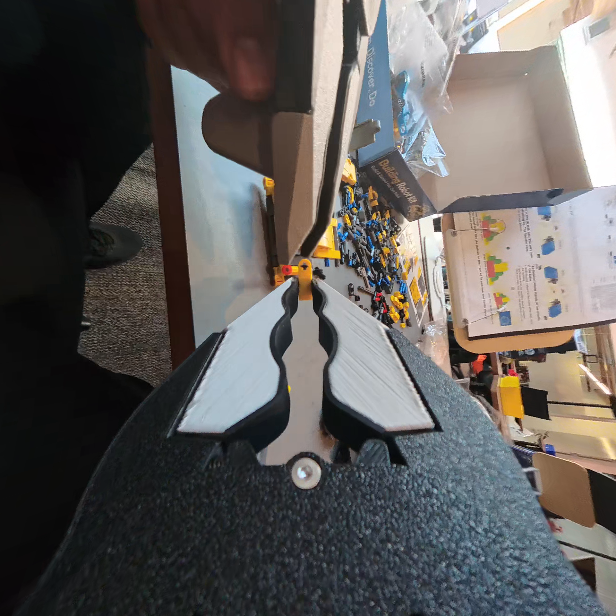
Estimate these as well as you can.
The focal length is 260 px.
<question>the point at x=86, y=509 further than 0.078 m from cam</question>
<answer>No</answer>
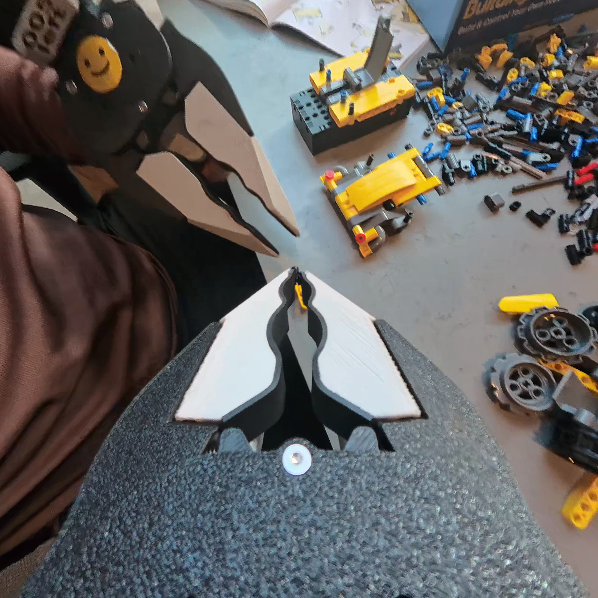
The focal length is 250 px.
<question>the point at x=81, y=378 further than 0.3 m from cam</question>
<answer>No</answer>
